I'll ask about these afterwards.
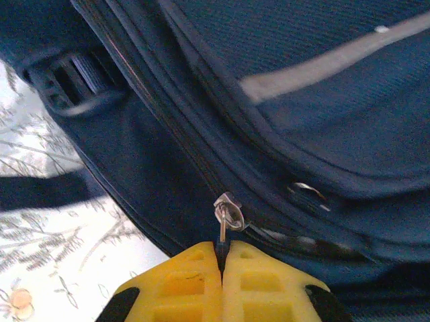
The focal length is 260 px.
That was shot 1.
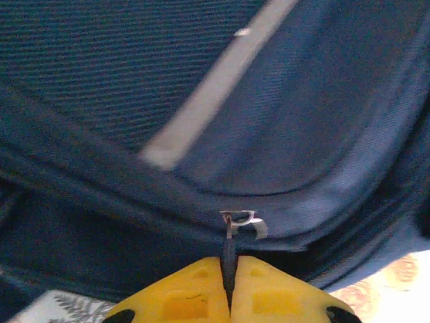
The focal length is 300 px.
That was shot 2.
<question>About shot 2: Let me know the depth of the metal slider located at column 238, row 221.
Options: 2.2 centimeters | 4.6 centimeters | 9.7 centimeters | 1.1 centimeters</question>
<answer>9.7 centimeters</answer>
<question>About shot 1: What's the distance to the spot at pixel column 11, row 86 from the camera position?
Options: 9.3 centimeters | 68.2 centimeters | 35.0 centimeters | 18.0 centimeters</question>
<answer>18.0 centimeters</answer>
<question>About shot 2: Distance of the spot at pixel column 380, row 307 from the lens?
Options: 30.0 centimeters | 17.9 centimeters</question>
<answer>17.9 centimeters</answer>
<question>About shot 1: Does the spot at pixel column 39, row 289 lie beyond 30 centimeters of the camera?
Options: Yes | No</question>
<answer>No</answer>
